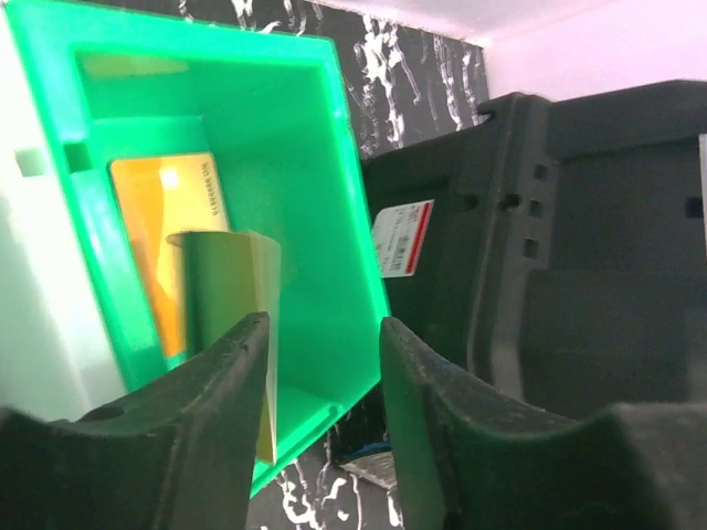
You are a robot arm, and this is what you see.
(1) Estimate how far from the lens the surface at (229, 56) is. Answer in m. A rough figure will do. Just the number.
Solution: 0.15
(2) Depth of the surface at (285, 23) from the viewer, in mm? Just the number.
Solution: 286
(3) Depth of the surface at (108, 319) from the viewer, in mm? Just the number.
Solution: 112
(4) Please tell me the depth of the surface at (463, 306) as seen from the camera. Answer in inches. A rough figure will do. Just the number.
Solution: 9
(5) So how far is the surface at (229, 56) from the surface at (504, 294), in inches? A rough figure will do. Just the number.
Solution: 6
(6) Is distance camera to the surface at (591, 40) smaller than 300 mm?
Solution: Nope.
